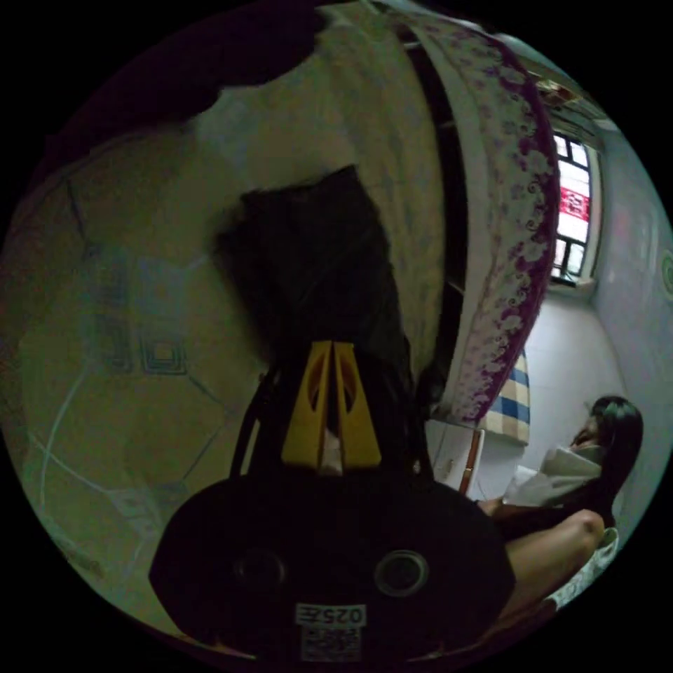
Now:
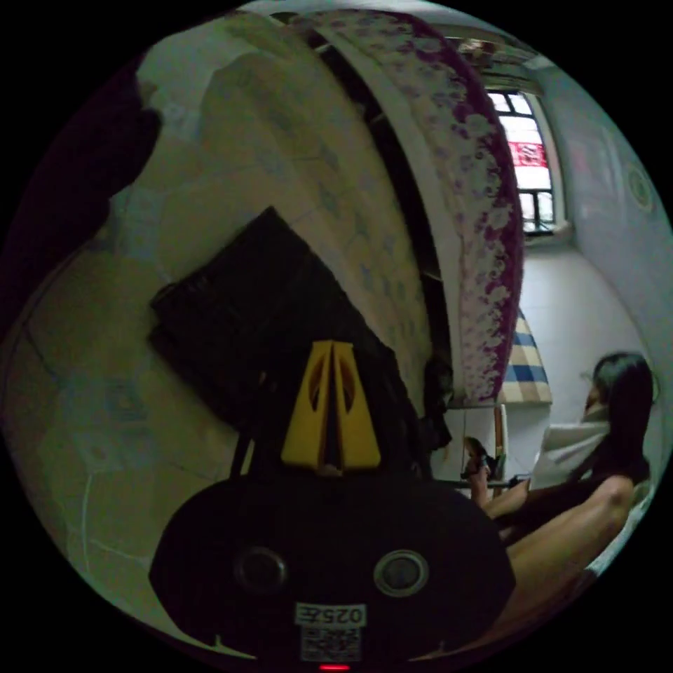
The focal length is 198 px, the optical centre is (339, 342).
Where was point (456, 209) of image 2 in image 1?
[497, 231]
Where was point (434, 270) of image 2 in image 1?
[460, 281]
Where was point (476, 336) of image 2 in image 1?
[479, 357]
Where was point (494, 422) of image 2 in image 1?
[470, 444]
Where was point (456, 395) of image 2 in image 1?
[442, 407]
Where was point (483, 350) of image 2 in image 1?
[481, 372]
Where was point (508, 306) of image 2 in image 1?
[517, 337]
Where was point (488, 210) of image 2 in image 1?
[525, 241]
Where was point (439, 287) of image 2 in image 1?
[459, 299]
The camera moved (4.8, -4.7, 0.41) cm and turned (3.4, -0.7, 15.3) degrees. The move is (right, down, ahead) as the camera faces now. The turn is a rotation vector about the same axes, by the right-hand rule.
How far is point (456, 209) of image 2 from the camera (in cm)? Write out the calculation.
In image 1: (497, 231)
Lens distortion: too large to triangulate
Depth by eye ≈ 57.5 cm
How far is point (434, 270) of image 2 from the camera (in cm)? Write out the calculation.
In image 1: (460, 281)
Lens distortion: too large to triangulate
Depth by eye ≈ 88.4 cm
